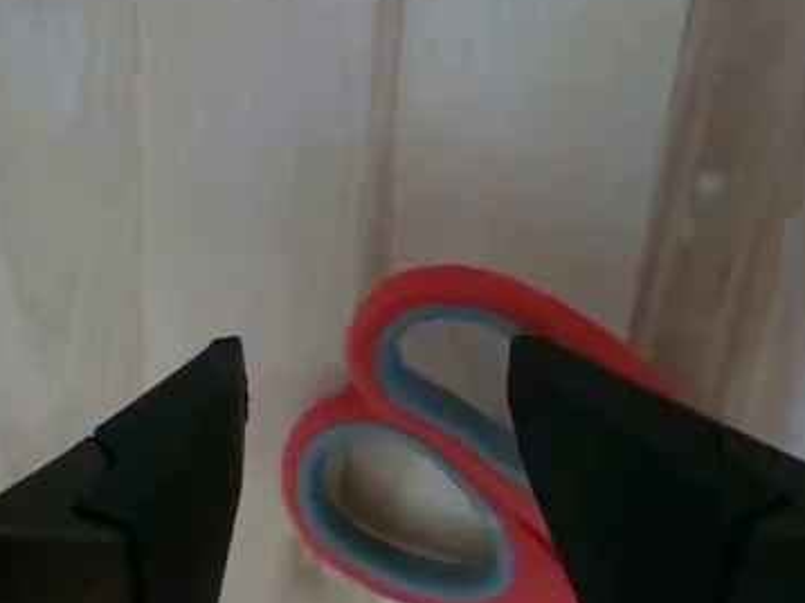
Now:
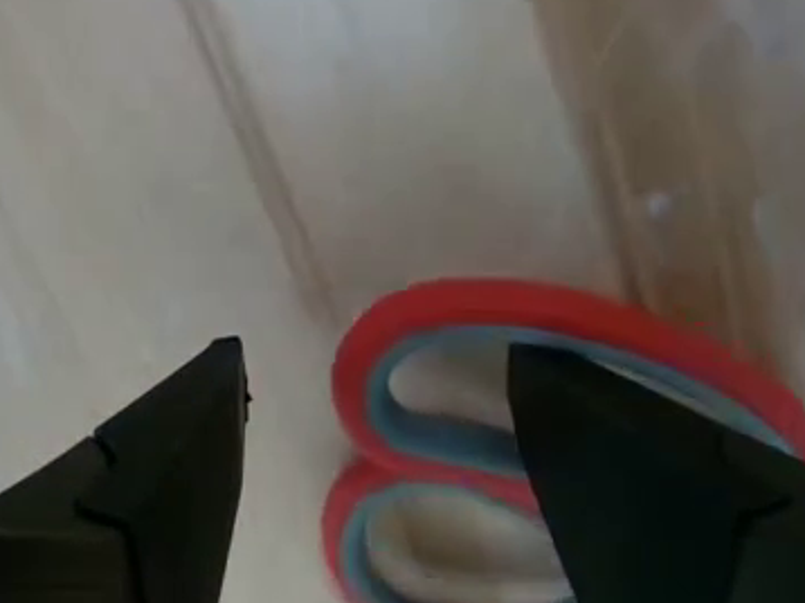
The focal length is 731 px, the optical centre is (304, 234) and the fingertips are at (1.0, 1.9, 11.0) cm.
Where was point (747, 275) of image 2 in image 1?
[753, 278]
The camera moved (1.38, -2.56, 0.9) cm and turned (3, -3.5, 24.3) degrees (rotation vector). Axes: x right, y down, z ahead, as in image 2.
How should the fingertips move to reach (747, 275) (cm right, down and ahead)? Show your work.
Match in image 1: (753, 278)
Lens distortion: small
Without the rotation = (753, 278) rotated by (-3, 3.5, -24.3) degrees = (800, 112)
Shift in y = 112 - 275 = -163 px
Pixels from centre = 112 - 234 = -122 px
Depth = (focal length * move down - pixels from centre * move ahead) / shift = (731 * (-2.56) - (-122) * 0.9) / (-163) = (-1871.36 - (-109.8)) / (-163) = -1761.56 / (-163) = 10.8 cm
Right of the camera = (x - centre x) * depth / focal length = (747 - 304) * 10.8 / 731 = 6.5 cm
Down from the camera = (y - centre y) * depth / focal length = (275 - 234) * 10.8 / 731 = 0.6 cm
Offset = (right, down, depth) - fingertips = (6.5, 0.6, 10.8) - (1.0, 1.9, 11.0) = (5.5, -1.3, -0.2) cm
Would the fingertips close on that exact spot? no
